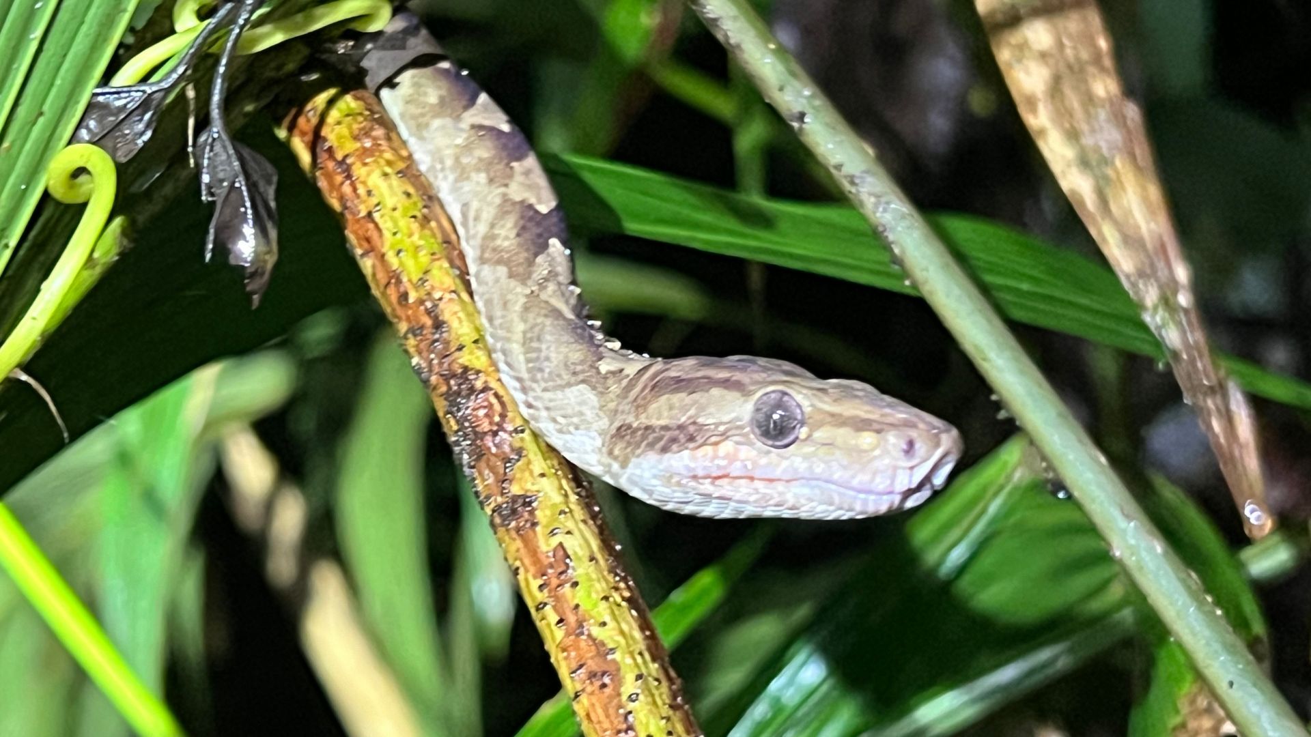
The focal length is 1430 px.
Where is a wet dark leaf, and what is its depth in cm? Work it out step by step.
Position in the image: (240, 207)
Edges: (218, 129), (257, 301)
Size in the image = sqrt((257 - 218)^2 + (301 - 129)^2) = 176 px
Actual size ≈ 2.2 cm
Depth = focal length * actual size / size in the image = 1430 * 2.2 / 176 = 17.9 cm
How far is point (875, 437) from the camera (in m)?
0.205
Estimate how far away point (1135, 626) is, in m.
0.216
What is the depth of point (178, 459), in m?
0.222
